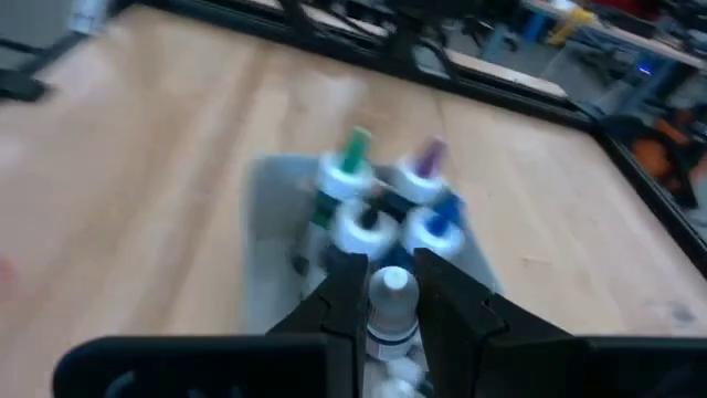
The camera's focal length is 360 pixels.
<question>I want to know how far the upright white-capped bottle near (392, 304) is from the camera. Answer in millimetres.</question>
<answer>roughly 92 mm</answer>
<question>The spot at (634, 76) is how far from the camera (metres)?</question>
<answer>roughly 2.728 m</answer>
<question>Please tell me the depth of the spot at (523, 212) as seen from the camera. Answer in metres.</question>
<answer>roughly 0.390 m</answer>
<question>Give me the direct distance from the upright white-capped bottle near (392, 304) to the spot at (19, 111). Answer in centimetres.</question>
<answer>roughly 35.8 cm</answer>
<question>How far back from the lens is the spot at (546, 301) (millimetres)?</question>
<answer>roughly 310 mm</answer>
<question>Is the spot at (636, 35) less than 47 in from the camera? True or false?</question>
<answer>false</answer>
